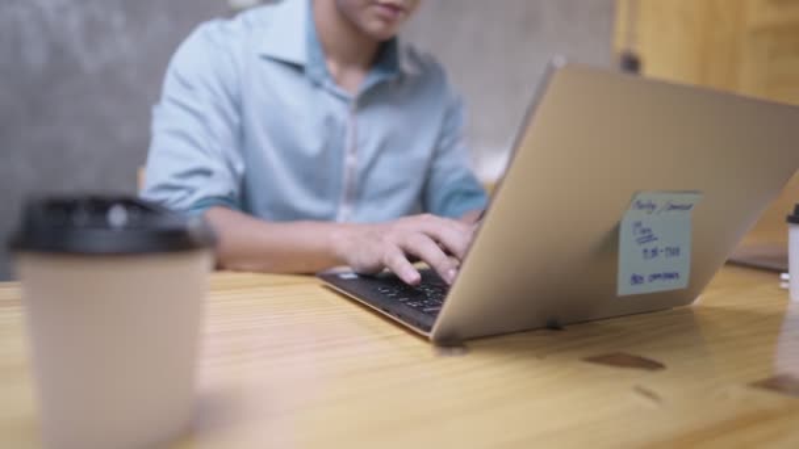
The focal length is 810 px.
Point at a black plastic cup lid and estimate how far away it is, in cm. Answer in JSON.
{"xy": [107, 227], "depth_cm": 37.9}
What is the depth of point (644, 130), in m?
0.501
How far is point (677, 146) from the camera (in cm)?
52.5
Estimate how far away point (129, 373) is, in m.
0.387
